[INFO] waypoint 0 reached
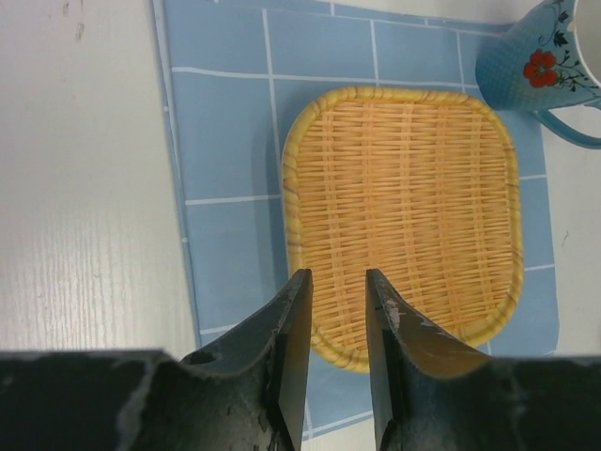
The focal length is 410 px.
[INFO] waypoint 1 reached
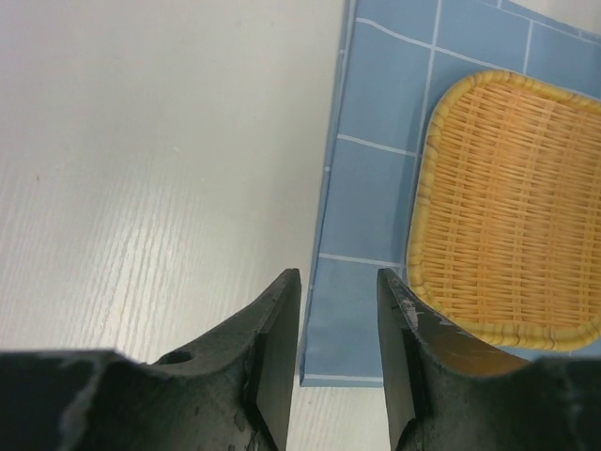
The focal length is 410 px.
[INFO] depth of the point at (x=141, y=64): 257 mm
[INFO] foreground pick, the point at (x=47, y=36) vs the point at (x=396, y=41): the point at (x=47, y=36)
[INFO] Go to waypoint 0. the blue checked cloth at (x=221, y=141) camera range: 270 mm
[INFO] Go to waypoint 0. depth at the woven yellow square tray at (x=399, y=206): 303 mm
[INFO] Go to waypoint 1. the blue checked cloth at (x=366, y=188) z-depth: 283 mm
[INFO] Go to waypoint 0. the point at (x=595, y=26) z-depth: 264 mm
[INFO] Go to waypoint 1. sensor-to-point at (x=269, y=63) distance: 271 mm
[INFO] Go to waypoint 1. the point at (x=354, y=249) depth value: 282 mm
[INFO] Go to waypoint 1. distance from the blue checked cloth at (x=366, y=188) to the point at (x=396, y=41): 109 mm
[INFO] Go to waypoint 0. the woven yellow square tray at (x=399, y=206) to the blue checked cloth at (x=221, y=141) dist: 137 mm
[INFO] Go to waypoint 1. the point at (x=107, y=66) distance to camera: 254 mm
